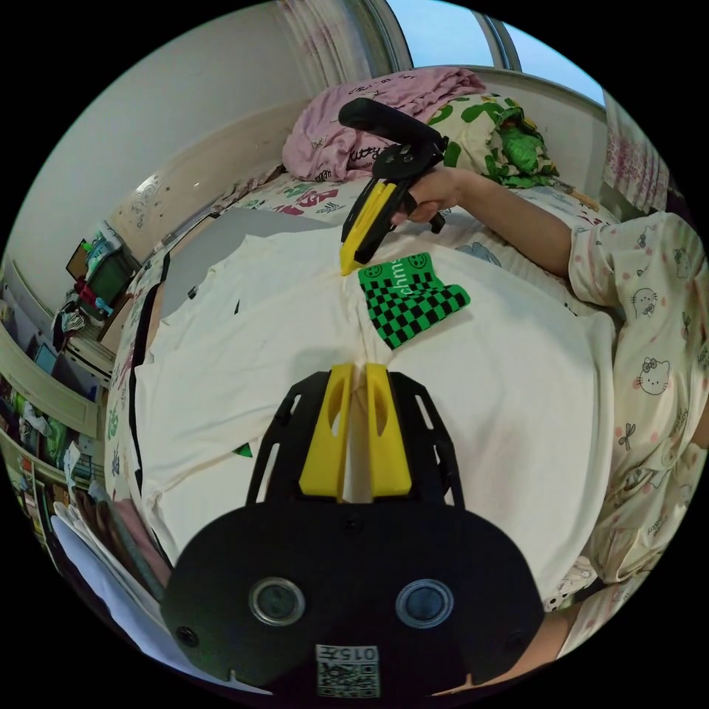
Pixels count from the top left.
How far away does pixel (x=413, y=242) sit from the point where this was shot? 39.5cm
How far away does pixel (x=255, y=433) sit from the point where this was shot? 25.7cm
How far away does pixel (x=350, y=309) sit from the point where this was shot? 32.0cm
How far away does pixel (x=267, y=204) sit from the point where this was shot? 99.3cm
How far away does pixel (x=519, y=365) sit from the point where this was shot? 23.9cm
How far away does pixel (x=356, y=342) sit from the point where this was shot? 29.0cm
please estimate depth for pixel (x=514, y=425) 20.6cm
